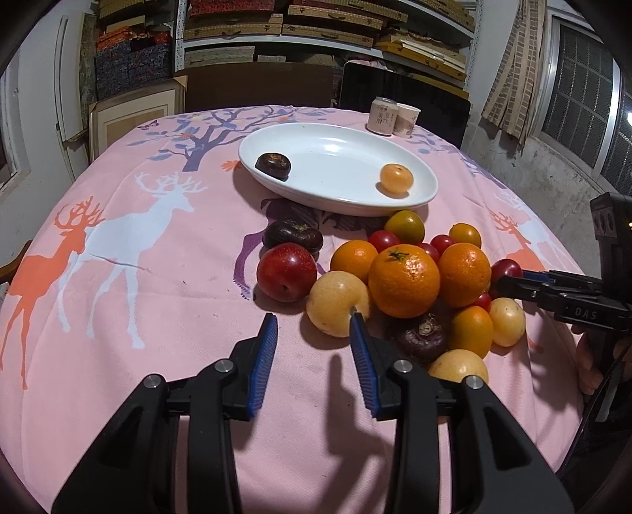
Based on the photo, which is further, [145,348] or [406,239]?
[406,239]

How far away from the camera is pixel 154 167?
278 mm

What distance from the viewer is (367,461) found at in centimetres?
9.3

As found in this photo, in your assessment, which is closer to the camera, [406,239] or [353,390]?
[353,390]

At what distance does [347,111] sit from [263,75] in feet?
2.519

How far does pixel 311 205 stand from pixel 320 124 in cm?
23.8

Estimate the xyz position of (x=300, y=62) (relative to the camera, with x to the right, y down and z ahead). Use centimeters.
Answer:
(-7.3, -115.8, 107.5)

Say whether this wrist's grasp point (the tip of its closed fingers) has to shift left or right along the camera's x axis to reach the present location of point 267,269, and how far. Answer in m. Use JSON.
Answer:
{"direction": "left", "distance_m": 0.027}

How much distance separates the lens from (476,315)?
0.131m

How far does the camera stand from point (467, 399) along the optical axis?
0.055 metres

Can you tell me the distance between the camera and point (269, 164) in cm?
24.7

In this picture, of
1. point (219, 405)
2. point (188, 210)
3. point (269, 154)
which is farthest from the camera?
point (269, 154)

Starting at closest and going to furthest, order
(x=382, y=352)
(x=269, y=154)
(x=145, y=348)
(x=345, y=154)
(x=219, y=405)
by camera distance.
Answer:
(x=219, y=405) < (x=382, y=352) < (x=145, y=348) < (x=269, y=154) < (x=345, y=154)

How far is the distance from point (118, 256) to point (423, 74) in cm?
184.5

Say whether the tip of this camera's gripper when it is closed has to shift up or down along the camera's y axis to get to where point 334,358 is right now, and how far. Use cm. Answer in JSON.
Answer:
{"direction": "down", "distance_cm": 2.5}

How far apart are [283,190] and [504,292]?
222 millimetres

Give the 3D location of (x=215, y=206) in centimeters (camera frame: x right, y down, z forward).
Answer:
(-9.9, -5.5, 23.1)

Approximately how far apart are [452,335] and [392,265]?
0.067 metres

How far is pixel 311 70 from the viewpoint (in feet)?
3.453

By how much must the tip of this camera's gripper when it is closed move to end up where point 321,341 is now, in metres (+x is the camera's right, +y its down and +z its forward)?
(0.006, 0.016, 0.017)

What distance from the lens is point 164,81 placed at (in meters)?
0.851

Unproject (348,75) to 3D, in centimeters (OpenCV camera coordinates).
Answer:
(19.5, -100.6, 103.4)

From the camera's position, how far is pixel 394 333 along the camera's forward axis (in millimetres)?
140

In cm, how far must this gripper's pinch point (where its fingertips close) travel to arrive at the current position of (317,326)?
1.3

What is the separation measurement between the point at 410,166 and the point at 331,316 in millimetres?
289

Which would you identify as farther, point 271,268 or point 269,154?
point 269,154

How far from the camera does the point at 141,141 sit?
0.361 m
